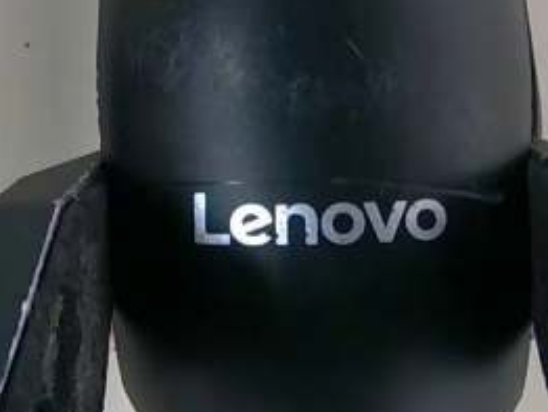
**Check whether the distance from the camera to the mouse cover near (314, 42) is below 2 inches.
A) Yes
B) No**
B

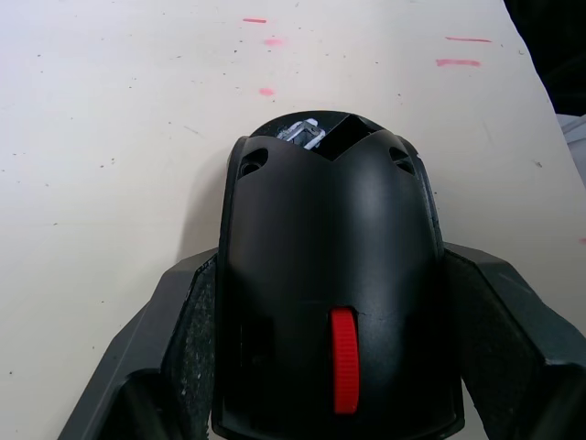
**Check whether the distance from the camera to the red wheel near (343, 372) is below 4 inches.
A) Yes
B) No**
A

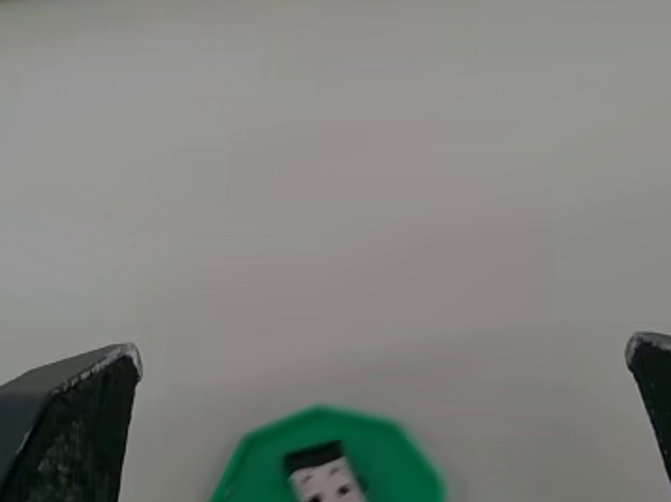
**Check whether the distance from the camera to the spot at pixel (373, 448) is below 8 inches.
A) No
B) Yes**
B

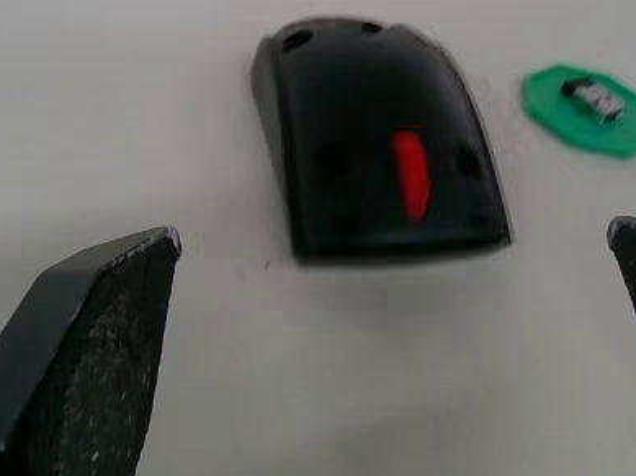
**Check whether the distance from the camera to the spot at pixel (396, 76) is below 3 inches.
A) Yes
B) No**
B

